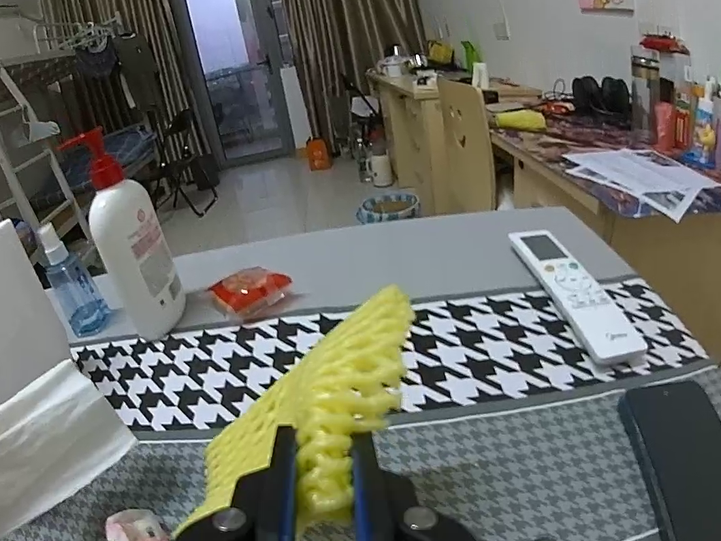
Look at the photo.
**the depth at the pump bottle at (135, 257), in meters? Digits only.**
0.326

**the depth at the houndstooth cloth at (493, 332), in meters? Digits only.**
0.303

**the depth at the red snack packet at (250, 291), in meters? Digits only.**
0.359

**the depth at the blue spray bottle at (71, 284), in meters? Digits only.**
0.374

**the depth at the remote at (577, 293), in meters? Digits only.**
0.288

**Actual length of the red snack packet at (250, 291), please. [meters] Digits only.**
0.068

